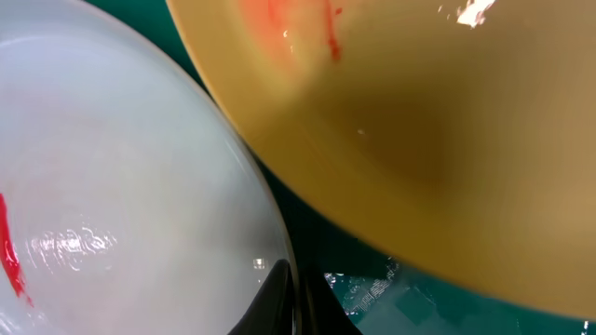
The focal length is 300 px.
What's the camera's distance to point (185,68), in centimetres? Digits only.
9.5

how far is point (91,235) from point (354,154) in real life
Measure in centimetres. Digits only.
10.3

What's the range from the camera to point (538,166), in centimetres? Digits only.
8.0

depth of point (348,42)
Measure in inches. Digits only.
3.2

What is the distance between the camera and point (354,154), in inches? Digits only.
3.6

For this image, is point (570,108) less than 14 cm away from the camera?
yes

